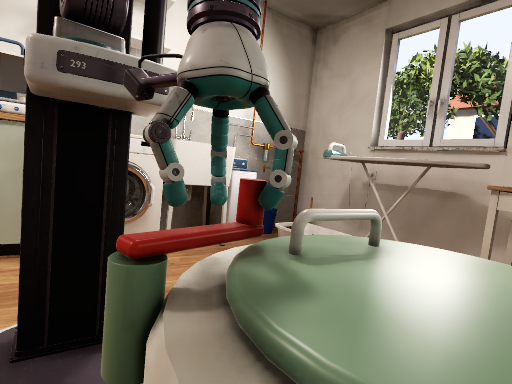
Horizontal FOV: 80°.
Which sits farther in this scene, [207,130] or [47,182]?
[207,130]

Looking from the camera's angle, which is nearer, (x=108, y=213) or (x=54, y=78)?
(x=54, y=78)

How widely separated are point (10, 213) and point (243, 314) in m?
2.267

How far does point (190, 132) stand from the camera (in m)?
2.892

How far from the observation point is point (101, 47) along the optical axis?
1.734ft

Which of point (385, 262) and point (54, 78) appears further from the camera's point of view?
point (54, 78)

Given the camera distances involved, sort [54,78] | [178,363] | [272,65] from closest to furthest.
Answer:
[178,363] < [54,78] < [272,65]

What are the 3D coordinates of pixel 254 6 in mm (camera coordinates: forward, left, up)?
(233, 1, 142)

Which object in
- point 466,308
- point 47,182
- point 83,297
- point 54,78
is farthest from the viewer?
point 83,297

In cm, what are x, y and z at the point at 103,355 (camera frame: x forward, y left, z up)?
(16.8, 8.4, -9.0)

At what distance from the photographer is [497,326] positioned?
145 mm

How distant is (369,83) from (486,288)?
3228 mm

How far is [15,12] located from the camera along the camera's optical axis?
2.143 meters

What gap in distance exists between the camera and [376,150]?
9.705 ft

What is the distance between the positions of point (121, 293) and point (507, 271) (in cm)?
28.7

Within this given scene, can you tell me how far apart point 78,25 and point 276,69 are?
3.098 metres

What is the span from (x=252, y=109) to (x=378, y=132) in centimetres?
132.8

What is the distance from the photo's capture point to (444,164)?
1.949m

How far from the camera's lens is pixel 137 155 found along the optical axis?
212.1cm

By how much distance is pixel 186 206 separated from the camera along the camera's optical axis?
3.028 metres

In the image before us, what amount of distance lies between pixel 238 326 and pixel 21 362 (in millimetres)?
791

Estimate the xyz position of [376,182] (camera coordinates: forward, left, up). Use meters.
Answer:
(2.945, -1.164, 0.092)

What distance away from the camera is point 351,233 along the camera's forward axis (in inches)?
124.60
